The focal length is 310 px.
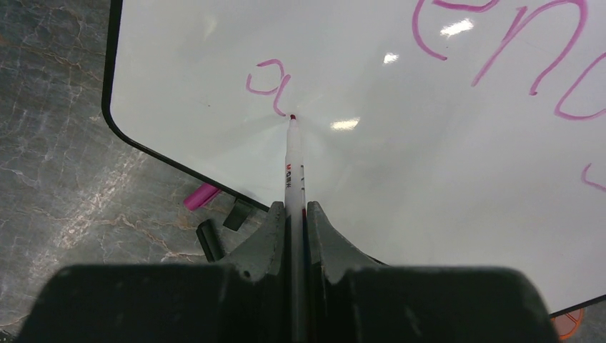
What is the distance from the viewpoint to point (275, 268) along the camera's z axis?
0.073 meters

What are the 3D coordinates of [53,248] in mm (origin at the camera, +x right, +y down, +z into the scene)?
(-188, 57, 232)

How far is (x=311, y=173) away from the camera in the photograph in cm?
22.0

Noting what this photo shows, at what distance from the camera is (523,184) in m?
0.199

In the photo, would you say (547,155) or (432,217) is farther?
(432,217)

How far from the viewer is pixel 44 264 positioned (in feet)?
0.757

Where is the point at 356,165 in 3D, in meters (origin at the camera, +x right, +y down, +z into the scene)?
(0.038, -0.005, 0.209)

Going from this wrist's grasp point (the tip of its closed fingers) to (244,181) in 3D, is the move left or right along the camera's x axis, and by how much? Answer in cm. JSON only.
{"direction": "left", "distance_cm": 4.2}

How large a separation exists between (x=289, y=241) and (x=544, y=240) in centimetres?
22.7

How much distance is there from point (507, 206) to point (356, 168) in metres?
0.109

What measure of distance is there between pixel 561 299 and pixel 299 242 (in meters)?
0.297

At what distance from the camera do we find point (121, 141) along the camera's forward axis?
0.245m

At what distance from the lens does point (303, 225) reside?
0.111 metres

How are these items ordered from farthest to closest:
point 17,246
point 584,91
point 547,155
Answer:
point 17,246, point 547,155, point 584,91

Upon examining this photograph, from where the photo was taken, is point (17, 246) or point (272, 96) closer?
point (272, 96)

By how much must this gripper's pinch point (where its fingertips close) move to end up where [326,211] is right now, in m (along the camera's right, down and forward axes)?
(0.021, 0.013, 0.092)

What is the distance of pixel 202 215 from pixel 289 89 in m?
0.137

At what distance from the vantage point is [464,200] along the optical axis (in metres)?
0.214

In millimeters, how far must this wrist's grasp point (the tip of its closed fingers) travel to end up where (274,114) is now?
72

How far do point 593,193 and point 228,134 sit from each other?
240 mm

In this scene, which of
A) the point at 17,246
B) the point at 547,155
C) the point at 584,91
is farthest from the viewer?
the point at 17,246

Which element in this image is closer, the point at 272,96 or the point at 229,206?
the point at 272,96

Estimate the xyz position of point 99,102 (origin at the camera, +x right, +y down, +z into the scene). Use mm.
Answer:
(-159, -55, 241)

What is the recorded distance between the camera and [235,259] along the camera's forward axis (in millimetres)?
81

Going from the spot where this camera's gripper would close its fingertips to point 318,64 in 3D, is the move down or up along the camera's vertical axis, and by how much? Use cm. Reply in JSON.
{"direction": "up", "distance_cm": 7.7}

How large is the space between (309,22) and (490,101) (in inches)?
4.24

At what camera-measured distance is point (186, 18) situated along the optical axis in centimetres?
16.6
